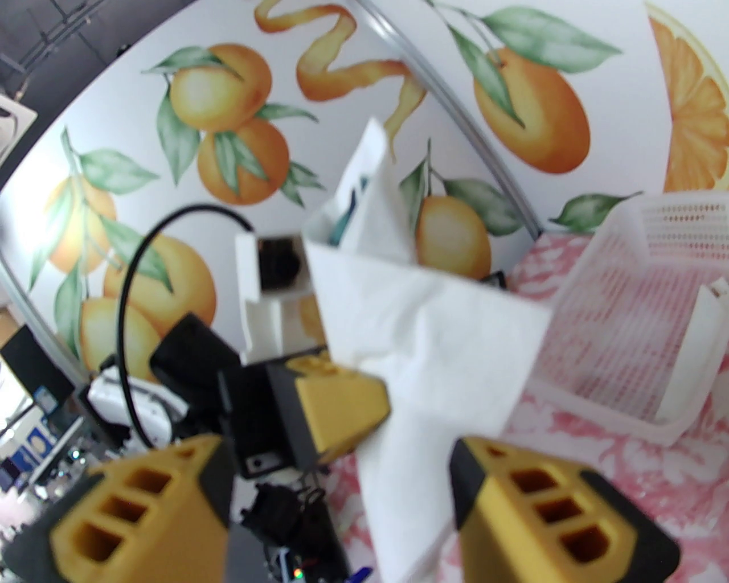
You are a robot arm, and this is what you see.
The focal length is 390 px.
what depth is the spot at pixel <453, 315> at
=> 12.7cm
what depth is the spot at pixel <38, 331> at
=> 62.1cm
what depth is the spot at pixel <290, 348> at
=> 22.3cm
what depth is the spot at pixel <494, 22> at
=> 49.9cm
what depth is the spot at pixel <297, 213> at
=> 74.2cm
